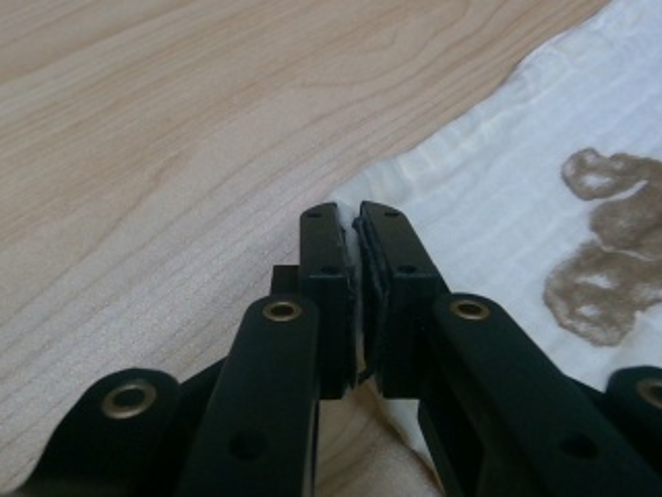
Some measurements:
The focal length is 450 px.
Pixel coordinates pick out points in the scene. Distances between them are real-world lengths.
Question: Give me the direct distance from the spot at (166, 32) to the spot at (445, 83).
Answer: 9.5 centimetres

Question: How far does the spot at (89, 301) lie from the point of view of this shot?
Answer: 11.1 centimetres

Question: Can you tell if the spot at (487, 268) is closer to the camera than the spot at (230, 156)? Return a boolean.
Answer: True

Question: Please report the distance between the lens and the spot at (166, 32).
Answer: 14.8 centimetres

Question: Camera-to-spot at (238, 98) range?
Answer: 14.0 centimetres

Question: Between the spot at (445, 83) and the spot at (79, 390), what's closest to the camera?
Answer: The spot at (79, 390)

